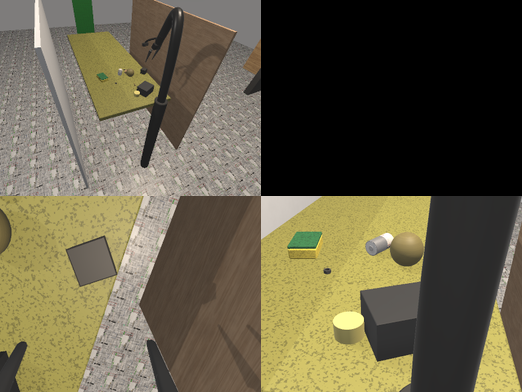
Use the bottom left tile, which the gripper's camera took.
Question: Find the distance between point [188, 331] and the block at pixel [91, 261].
Answer: 547 mm.

Question: Measure point [209, 244] to point [170, 216], straight line.
Answer: 523 mm.

Question: How far is point [159, 231] from point [255, 290]?
Answer: 766 mm.

Question: Distance of the block at pixel [91, 261] from the lens?
Answer: 174 mm.

Question: Report the depth value at point [209, 244].
Answer: 656 mm.

